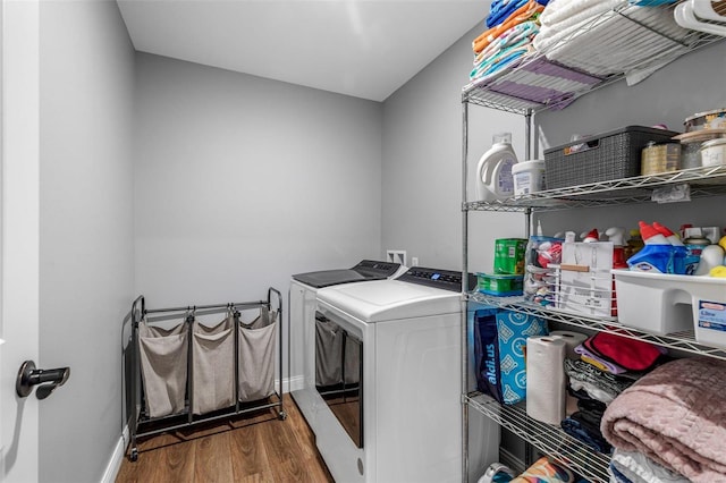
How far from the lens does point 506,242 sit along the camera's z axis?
56.2 inches

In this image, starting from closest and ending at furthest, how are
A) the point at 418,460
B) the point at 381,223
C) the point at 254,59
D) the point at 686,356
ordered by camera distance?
the point at 686,356 → the point at 418,460 → the point at 254,59 → the point at 381,223

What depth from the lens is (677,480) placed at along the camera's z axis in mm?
760

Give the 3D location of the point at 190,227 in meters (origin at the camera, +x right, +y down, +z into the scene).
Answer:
(-1.21, -0.10, 2.35)

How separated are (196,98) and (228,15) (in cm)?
72

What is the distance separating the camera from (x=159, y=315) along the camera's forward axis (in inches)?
89.9

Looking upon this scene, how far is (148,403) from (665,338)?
2.47 metres

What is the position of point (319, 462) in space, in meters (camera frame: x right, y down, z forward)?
(-0.24, 1.23, 1.86)

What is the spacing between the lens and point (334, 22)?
1.88 m

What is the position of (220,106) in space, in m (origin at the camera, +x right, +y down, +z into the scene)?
(-1.03, -0.98, 2.42)

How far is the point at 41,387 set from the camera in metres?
0.67

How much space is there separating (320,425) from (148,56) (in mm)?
2596

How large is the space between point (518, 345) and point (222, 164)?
7.22 feet

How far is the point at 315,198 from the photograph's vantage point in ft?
8.92

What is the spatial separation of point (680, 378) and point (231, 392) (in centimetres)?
224

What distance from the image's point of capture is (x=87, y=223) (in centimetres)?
137

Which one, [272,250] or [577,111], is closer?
[577,111]

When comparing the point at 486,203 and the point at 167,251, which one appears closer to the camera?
the point at 486,203

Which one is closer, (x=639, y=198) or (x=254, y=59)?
(x=639, y=198)

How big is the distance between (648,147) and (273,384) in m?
2.40

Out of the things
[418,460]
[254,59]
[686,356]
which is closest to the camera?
[686,356]

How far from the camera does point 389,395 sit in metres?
1.33

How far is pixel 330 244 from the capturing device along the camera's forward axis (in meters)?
2.78
